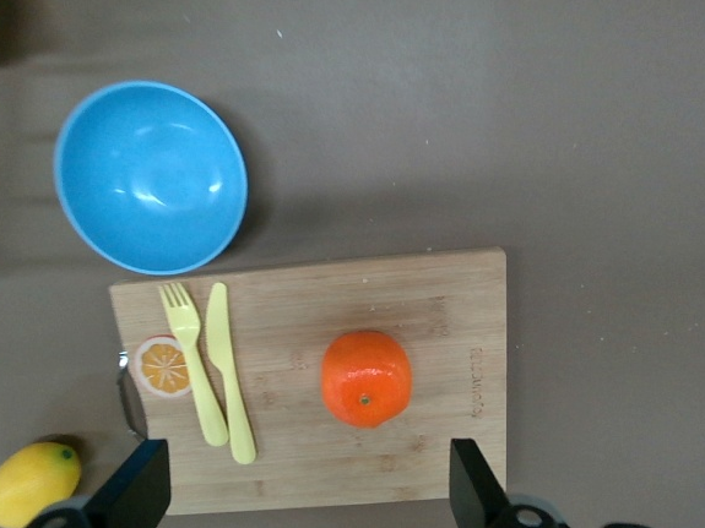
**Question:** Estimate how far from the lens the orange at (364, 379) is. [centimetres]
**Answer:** I'd say 35.0 cm.

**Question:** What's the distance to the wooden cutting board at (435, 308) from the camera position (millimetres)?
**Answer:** I'd estimate 397 mm.

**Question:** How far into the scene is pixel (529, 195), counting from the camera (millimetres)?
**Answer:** 388 mm.

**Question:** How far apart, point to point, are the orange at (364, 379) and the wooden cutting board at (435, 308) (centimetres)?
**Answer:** It's about 9.0 cm.

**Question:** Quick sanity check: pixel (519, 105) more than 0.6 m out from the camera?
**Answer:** nope

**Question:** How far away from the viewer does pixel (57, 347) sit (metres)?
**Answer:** I'd say 0.420 m.

